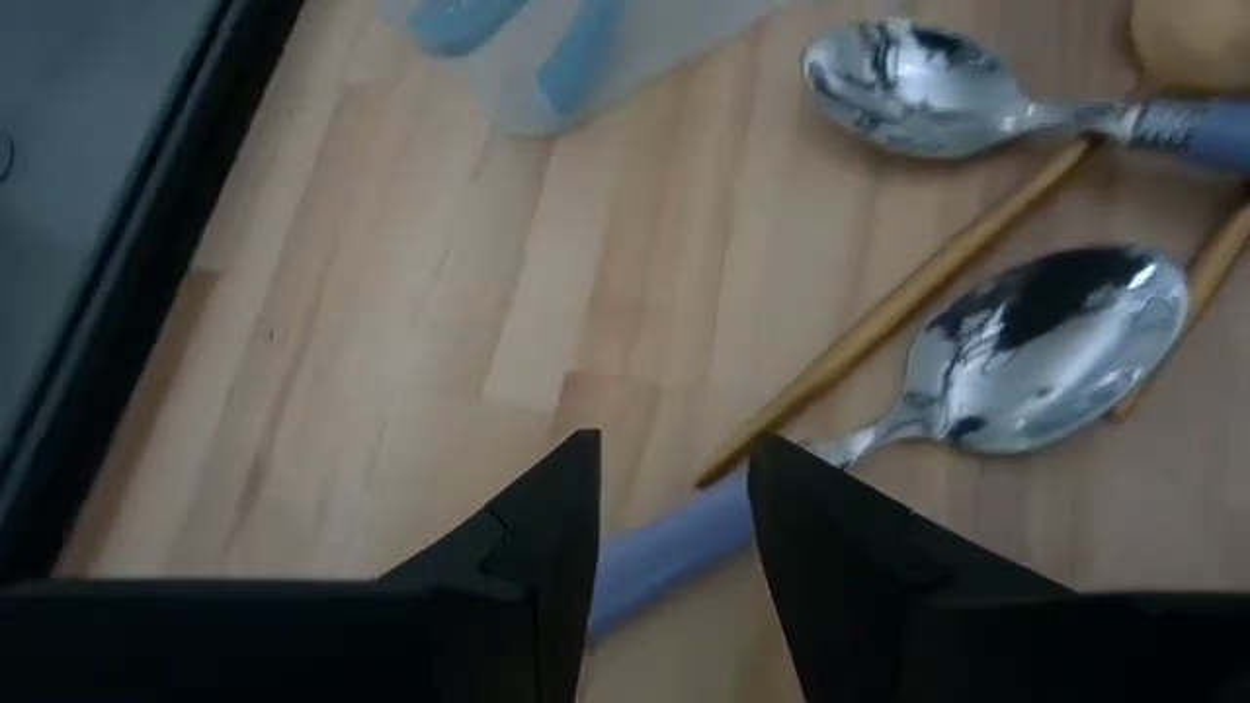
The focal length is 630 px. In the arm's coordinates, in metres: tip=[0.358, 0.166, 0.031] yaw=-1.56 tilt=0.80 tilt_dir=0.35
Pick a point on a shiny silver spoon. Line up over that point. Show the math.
Shiny silver spoon: at (1034, 362)
Spot straight below the gripper: (724, 499)
Offset right in the image ~ 0.063 m
Offset up in the image ~ 0.022 m
Image right, in the arm's axes = (cos(yaw), sin(yaw)) = (cos(-1.56), sin(-1.56)) = (0.011, -1.000)
Image up, in the arm's axes = (-sin(yaw), cos(yaw)) = (1.000, 0.011)
Move = offset right * image right + offset up * image up = 0.063 * (0.011, -1.000) + 0.022 * (1.000, 0.011) = (0.023, -0.063) m
New position = tip + move = (0.358, 0.166) + (0.023, -0.063) = (0.381, 0.103) m
Length of the move = sqrt(0.023**2 + (-0.063)**2) = 0.067 m
Lined up to begin with (within 0.02 m)? 0.067 >= 0.02, so no
